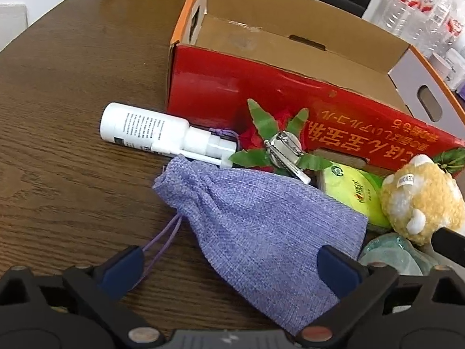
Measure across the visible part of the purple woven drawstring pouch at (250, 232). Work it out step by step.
Actual size ~ 7.2 cm
Opposite edges: (224, 280), (282, 176)
Size in the image = sqrt((282 - 224)**2 + (280 - 176)**2) = 119 px
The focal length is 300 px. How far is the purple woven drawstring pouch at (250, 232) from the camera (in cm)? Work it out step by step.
Depth = focal length * actual size / size in the image = 300 * 7.2 / 119 = 18.2 cm
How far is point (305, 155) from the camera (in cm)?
21.3
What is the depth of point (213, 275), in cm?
17.3
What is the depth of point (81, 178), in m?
0.187
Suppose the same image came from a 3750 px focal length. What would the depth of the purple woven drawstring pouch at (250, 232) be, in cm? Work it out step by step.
Depth = focal length * actual size / size in the image = 3750 * 7.2 / 119 = 226.9 cm
